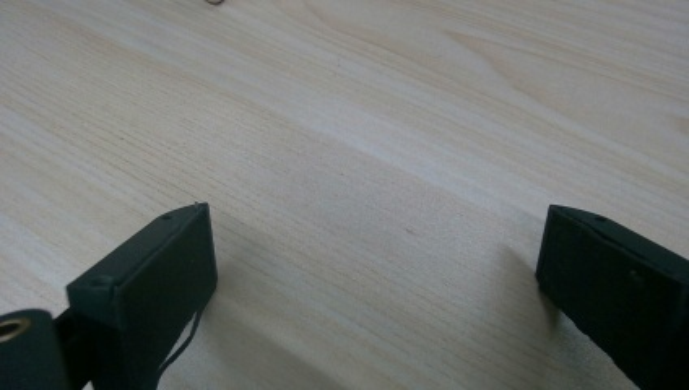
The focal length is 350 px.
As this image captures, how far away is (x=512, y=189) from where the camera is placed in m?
0.110

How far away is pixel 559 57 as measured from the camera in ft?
0.449

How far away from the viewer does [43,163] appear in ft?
0.379

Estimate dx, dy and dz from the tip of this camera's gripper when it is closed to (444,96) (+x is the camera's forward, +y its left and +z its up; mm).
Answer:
(15, -28, 42)

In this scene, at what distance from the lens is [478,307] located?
3.70 inches

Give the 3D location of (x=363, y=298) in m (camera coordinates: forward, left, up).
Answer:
(0.095, -0.005, -0.028)

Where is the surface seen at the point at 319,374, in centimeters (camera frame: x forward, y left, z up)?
(8.7, 0.6, -4.4)

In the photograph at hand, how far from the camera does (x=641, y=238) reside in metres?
0.066

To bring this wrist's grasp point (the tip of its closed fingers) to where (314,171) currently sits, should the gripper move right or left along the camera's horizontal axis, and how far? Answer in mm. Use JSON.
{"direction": "left", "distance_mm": 18}

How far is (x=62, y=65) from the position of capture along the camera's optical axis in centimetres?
13.6

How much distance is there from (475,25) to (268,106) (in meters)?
0.092

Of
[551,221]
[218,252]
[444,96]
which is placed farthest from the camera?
[444,96]

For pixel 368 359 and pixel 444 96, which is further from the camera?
pixel 444 96

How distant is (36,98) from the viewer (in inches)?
5.05

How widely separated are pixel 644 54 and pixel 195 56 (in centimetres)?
17.6

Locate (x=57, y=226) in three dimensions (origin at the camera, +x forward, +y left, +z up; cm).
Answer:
(10.5, 8.6, -1.0)

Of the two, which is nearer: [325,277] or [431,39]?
[325,277]

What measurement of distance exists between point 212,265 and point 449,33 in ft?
0.413

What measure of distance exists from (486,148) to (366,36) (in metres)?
0.067

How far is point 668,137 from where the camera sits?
0.119 meters

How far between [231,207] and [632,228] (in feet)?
0.395

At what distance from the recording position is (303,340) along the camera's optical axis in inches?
3.56

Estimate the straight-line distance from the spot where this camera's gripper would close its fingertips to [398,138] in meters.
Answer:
0.028

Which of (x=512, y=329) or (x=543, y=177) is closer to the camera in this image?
(x=512, y=329)

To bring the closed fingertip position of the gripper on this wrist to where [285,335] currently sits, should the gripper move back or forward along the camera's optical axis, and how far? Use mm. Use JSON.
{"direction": "back", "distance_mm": 21}

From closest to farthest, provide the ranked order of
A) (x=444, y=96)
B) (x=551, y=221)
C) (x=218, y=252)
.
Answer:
(x=551, y=221) < (x=218, y=252) < (x=444, y=96)

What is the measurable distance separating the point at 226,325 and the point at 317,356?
25 mm
